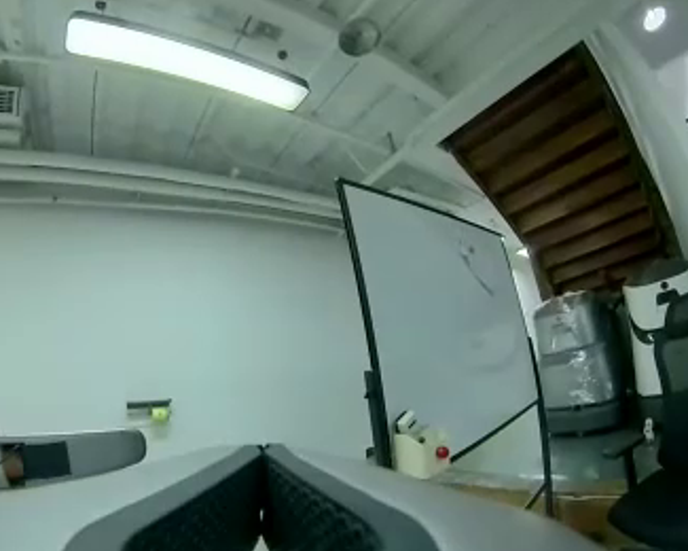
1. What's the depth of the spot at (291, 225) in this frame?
3.04 m
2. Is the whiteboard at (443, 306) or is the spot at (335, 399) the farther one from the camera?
the spot at (335, 399)
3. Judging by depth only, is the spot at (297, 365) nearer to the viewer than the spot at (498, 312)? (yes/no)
no
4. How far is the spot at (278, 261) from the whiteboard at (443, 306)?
1.93 m
